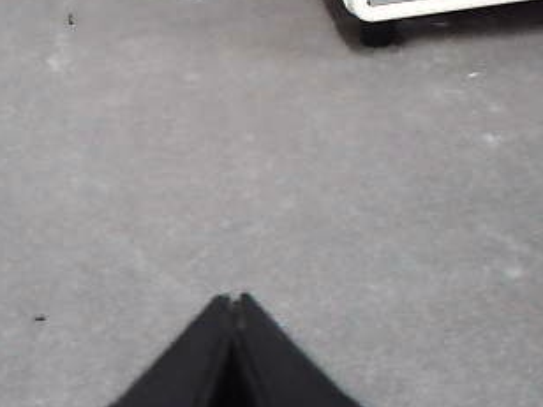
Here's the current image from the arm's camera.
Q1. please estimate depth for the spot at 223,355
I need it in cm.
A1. 10.8 centimetres

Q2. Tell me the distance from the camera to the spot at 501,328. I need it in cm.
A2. 26.5 centimetres

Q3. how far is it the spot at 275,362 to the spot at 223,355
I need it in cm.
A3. 0.7 centimetres

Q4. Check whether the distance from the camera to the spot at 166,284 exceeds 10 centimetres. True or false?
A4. true

